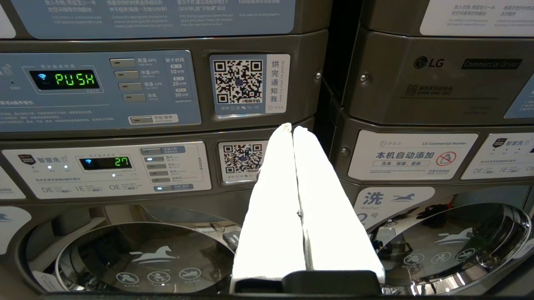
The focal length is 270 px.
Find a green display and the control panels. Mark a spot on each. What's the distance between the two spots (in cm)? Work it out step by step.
Green display: at (75, 79), depth ≈ 32.6 cm
Control panels: at (100, 89), depth ≈ 33.4 cm
Offset across the image ≈ 2.7 cm
Depth offset = 33.4 − 32.6 = 0.8 cm
Straight-line distance = √(offset across the image² + depth offset²) = √(2.7² + 0.8²) = 2.8 cm
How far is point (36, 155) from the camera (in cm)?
40.3
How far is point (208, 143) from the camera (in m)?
0.410
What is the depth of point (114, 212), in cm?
50.2
